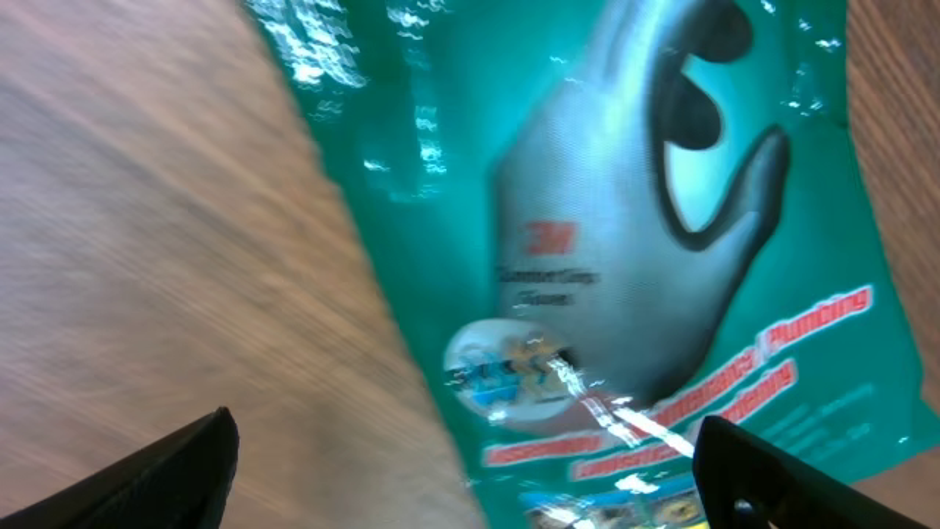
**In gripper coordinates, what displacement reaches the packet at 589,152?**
Right by 0.033 meters / up by 0.045 meters / forward by 0.057 meters.

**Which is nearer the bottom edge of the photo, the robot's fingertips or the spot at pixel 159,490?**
The spot at pixel 159,490.

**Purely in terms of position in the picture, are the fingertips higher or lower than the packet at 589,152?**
Lower.

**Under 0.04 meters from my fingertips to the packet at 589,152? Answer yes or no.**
No.

